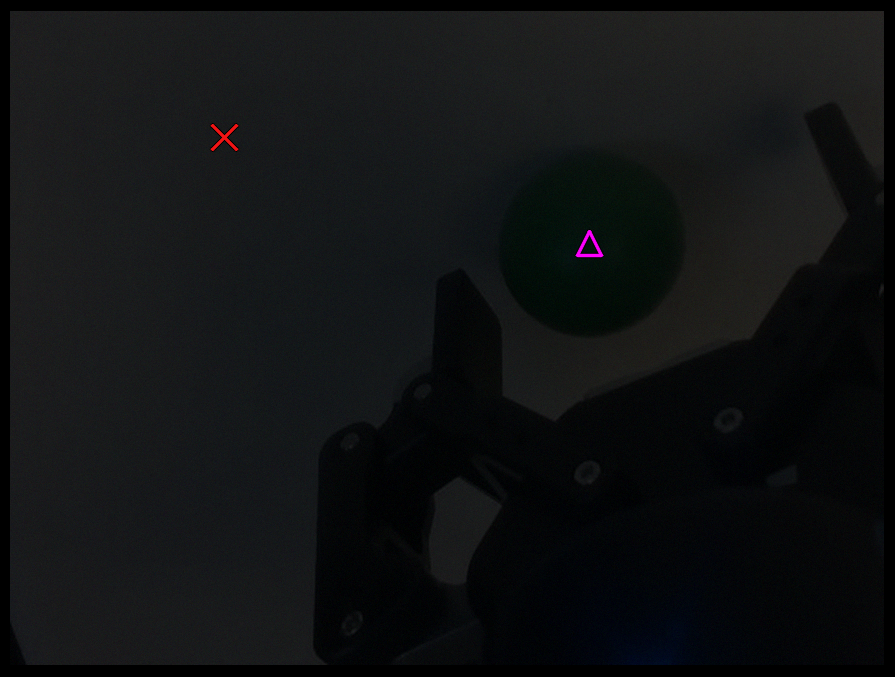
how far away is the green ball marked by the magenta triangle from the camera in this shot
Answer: 22.6 cm
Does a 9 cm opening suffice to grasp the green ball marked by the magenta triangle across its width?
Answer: Yes
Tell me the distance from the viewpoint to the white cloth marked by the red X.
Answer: 25.7 cm
